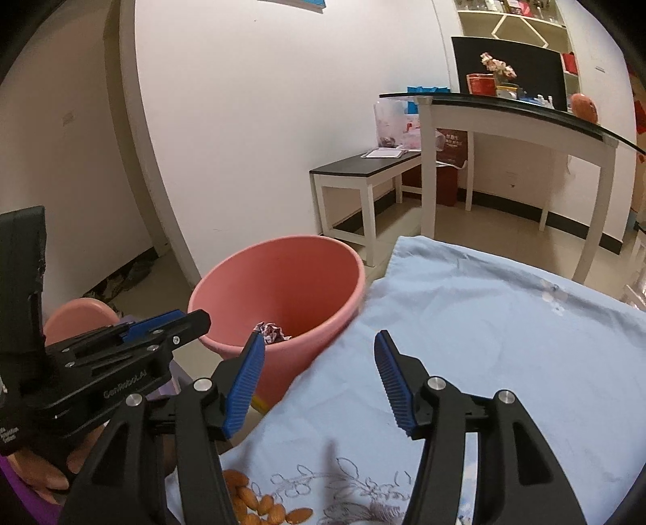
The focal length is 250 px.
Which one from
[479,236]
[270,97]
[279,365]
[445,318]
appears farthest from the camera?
[479,236]

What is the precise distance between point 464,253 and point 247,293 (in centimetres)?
33.5

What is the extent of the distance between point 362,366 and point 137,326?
19.3 cm

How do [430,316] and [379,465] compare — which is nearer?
[379,465]

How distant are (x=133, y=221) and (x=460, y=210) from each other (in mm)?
2452

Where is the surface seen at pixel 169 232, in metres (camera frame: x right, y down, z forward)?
(-0.598, -0.163, 0.839)

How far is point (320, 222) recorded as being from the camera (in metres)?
1.25

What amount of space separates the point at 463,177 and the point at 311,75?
4.131ft

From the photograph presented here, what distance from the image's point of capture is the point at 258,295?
40.3 cm

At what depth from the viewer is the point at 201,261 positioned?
82.8 centimetres

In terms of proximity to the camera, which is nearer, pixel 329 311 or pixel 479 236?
pixel 329 311

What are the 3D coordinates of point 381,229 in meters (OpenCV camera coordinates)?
(0.370, -0.274, 1.480)

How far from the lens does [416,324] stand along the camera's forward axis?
0.810 feet

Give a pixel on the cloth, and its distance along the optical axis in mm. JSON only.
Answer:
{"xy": [485, 323], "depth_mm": 228}

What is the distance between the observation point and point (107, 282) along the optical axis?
4.570 ft

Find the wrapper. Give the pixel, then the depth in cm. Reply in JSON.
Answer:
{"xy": [273, 332], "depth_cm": 39.5}

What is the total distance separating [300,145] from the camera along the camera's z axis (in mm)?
1004

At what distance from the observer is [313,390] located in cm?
19.8

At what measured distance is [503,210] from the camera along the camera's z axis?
1.46 metres
